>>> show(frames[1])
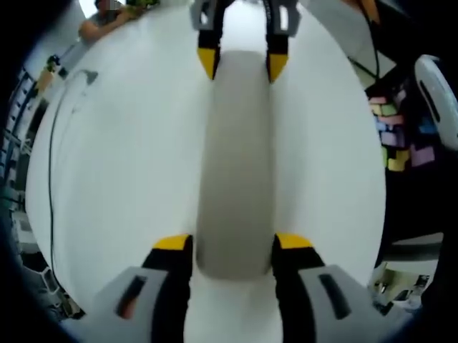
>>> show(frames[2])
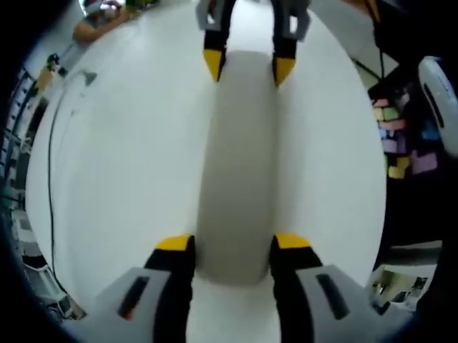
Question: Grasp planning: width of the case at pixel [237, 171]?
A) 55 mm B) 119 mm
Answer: A

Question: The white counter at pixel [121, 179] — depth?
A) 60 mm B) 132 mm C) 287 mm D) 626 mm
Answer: B

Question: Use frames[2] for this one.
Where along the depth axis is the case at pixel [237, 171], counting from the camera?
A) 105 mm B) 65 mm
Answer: A

